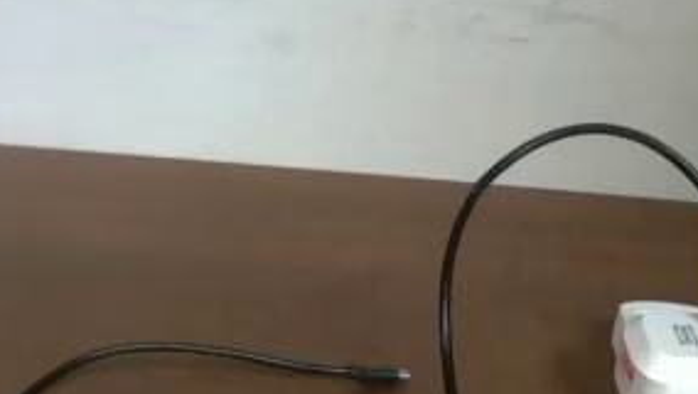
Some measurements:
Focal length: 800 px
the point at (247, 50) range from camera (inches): 23.5
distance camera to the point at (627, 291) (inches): 19.1
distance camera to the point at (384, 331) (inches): 17.2
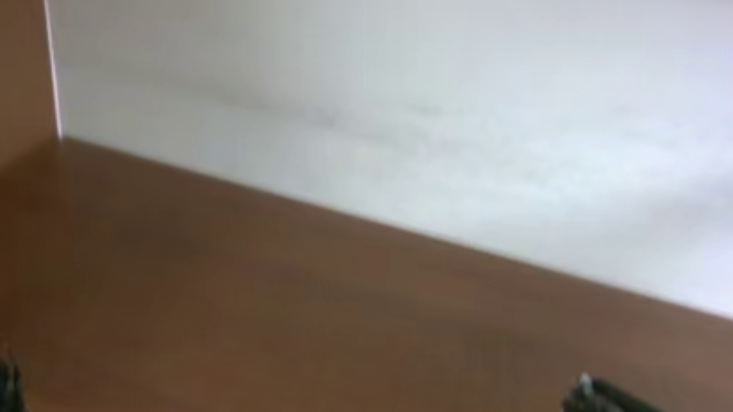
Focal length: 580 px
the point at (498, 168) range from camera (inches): 28.8
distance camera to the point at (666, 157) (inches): 27.1
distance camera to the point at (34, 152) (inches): 30.2
